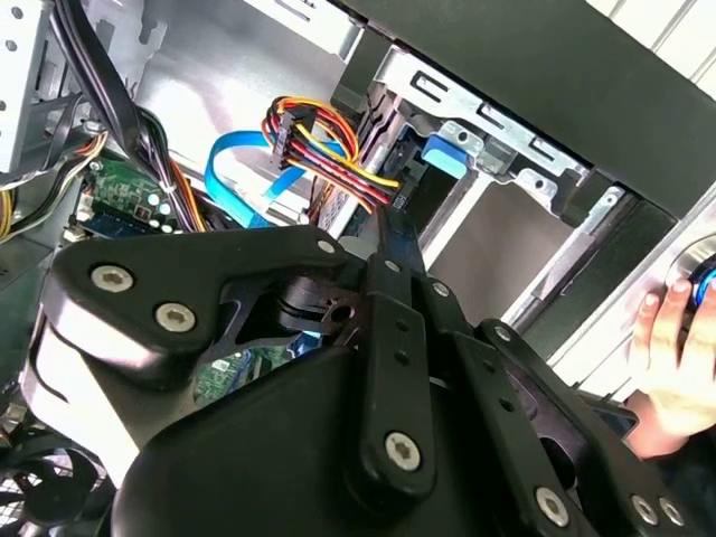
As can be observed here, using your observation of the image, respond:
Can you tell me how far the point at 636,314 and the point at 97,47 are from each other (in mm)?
432

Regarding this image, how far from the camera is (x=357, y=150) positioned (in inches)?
8.56

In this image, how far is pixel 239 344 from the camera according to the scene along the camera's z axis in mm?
108

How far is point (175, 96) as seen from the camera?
29.6 centimetres

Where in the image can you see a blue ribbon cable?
(217, 184)

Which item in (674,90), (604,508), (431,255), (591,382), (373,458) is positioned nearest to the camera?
(373,458)

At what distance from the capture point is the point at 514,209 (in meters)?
0.252

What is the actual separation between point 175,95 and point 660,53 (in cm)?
32.5

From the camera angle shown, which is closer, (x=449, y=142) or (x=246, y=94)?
(x=449, y=142)

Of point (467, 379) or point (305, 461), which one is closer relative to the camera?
point (305, 461)

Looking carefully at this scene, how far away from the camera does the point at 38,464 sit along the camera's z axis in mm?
329

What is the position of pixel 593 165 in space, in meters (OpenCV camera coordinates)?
(0.082, -0.035, 0.153)

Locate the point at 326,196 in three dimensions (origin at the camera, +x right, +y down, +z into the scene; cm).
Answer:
(-1.7, -3.7, 24.1)

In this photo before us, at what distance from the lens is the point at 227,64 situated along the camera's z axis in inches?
11.32

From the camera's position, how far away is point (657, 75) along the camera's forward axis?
0.135 meters

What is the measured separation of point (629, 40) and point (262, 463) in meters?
0.150

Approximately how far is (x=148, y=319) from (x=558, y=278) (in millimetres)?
152

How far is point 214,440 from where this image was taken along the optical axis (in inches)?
2.45
